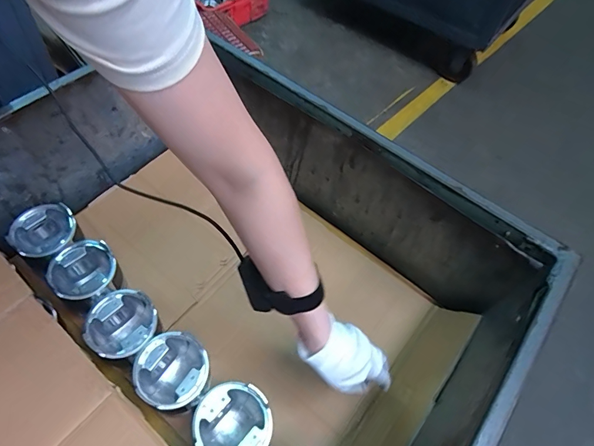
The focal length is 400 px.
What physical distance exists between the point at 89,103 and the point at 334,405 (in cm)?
63.3

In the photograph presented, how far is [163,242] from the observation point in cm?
72.8

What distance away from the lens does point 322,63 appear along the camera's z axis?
1954 millimetres

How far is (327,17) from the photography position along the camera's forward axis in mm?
2093

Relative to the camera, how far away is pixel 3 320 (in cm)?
49.8

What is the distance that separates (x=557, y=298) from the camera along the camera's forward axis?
0.513 meters

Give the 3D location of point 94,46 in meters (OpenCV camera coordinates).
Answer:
(-0.118, -0.102, 0.221)

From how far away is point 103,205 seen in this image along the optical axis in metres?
0.750

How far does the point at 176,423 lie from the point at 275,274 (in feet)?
1.077

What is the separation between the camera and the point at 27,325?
498mm

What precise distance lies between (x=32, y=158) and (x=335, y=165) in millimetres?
511

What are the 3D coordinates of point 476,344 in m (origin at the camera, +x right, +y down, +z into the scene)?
(0.258, 0.175, 0.599)

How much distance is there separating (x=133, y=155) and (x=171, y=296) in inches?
12.76

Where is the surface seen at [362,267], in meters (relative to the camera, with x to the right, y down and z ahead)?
(0.121, 0.083, 0.760)

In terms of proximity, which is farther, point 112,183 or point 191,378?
point 112,183

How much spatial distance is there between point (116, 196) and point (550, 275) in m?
0.728

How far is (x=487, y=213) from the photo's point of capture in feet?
1.873

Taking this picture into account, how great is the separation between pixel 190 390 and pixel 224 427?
0.074 meters

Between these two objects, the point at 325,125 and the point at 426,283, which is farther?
the point at 426,283

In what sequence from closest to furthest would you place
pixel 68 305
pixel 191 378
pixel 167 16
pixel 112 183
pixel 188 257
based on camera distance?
pixel 167 16 < pixel 191 378 < pixel 68 305 < pixel 188 257 < pixel 112 183

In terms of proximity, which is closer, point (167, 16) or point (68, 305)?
point (167, 16)

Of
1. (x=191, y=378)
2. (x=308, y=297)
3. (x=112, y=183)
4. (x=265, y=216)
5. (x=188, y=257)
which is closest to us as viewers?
(x=265, y=216)

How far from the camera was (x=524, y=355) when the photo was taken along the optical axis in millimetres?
452
